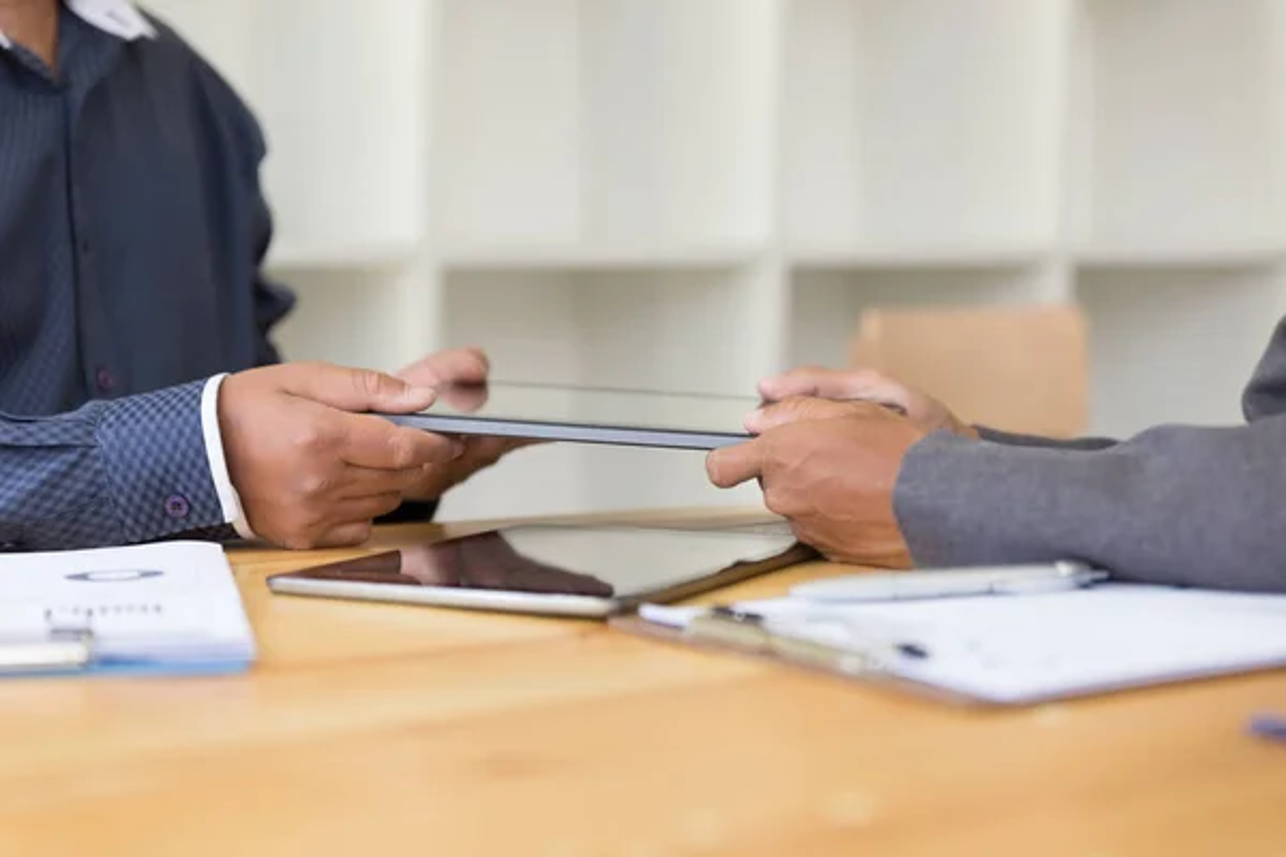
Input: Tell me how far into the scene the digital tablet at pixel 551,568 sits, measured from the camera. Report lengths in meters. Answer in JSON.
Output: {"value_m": 1.191}
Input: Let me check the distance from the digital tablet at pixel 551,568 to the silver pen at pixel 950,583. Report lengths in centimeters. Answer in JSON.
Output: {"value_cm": 18.5}
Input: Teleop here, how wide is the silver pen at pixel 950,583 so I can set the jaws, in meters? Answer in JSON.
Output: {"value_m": 0.012}
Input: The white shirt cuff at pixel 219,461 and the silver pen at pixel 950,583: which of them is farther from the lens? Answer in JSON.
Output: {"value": "white shirt cuff"}
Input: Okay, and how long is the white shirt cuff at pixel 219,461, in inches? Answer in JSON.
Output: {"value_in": 3.1}
